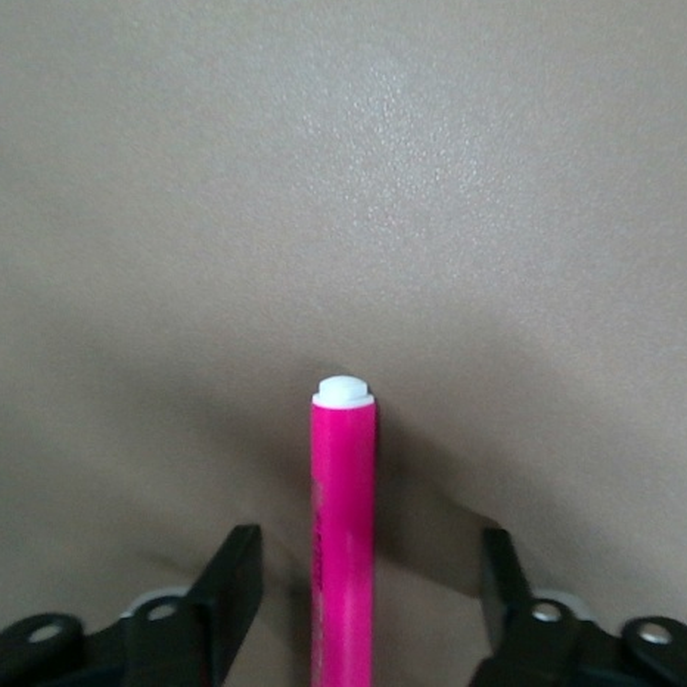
**How far am I from the slim magenta-pink marker seen at x=344, y=406, measured at the fingertips?**
Something like 0.056 m.

